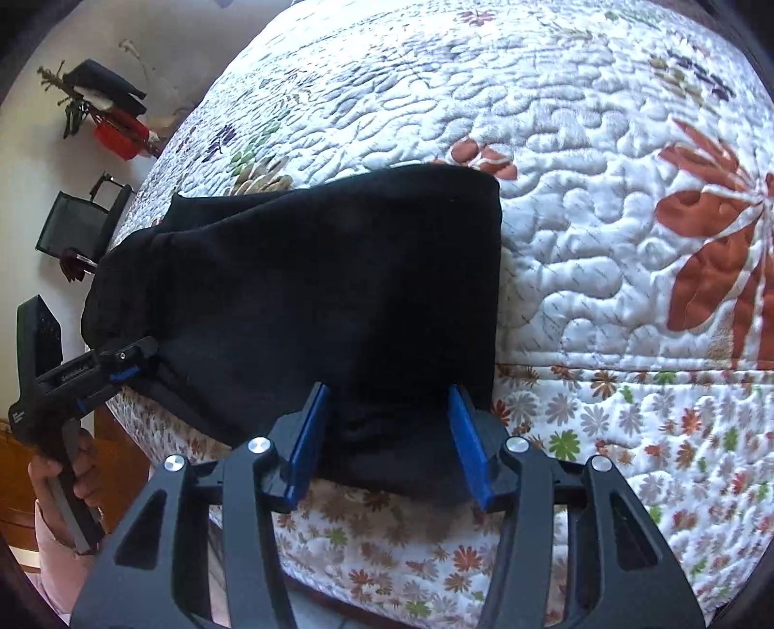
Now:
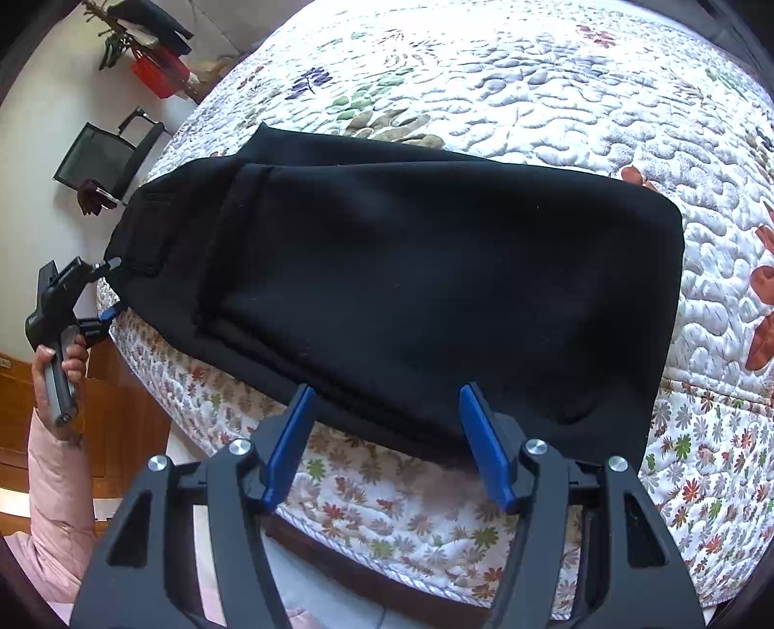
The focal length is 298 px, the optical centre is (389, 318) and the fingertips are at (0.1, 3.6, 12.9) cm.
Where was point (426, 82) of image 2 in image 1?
[295, 121]
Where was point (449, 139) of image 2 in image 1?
[297, 175]
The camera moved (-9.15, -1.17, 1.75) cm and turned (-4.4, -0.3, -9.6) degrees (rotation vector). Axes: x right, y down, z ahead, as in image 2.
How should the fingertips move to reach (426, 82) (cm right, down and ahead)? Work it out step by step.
In image 1: (295, 121)
Lens distortion: too large to triangulate
Estimated depth ≈ 20.7 cm
Right of the camera ≈ 3.5 cm
Down from the camera ≈ -21.6 cm
From the fingertips = (right, down, depth) - fingertips = (3.5, -21.6, 20.7) - (0.1, 3.6, 12.9) = (3.4, -25.2, 7.8) cm
Between the fingers? no
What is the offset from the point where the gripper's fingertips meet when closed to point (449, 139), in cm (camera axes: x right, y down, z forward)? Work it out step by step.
In image 1: (297, 175)
Lens distortion: too large to triangulate
Estimated depth ≈ 17.8 cm
Right of the camera ≈ 4.2 cm
Down from the camera ≈ -12.5 cm
From the fingertips = (right, down, depth) - fingertips = (4.2, -12.5, 17.8) - (0.1, 3.6, 12.9) = (4.1, -16.1, 4.9) cm
Between the fingers? no
